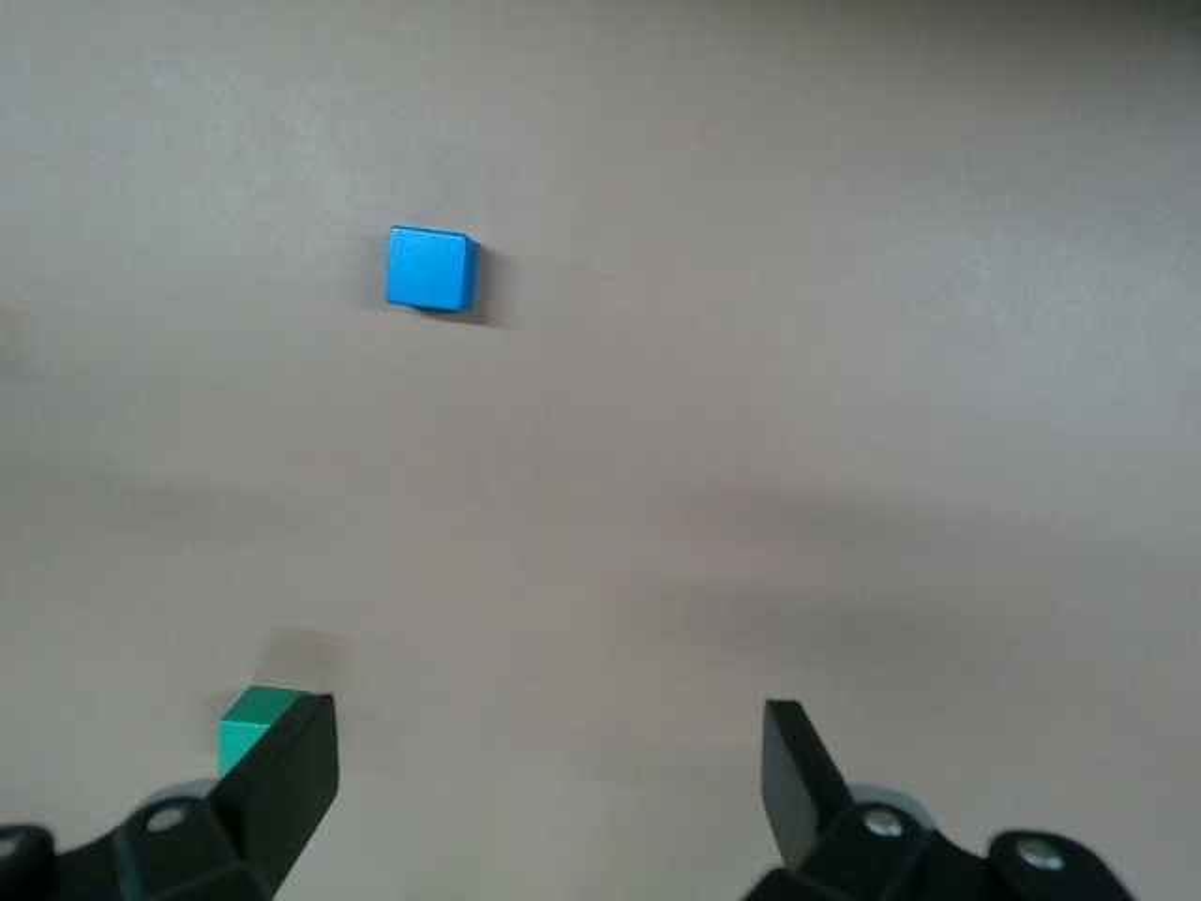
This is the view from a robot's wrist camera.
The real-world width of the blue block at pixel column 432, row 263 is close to 53mm.
